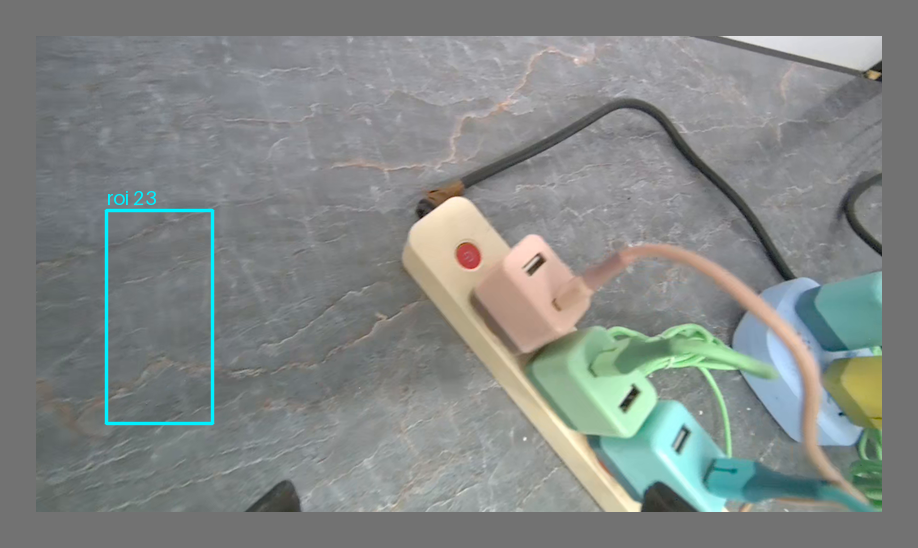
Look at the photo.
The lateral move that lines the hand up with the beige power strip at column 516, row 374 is 2.4cm to the right.
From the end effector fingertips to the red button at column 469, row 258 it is 12.3cm.
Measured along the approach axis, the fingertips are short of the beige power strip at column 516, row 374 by 8.6cm.
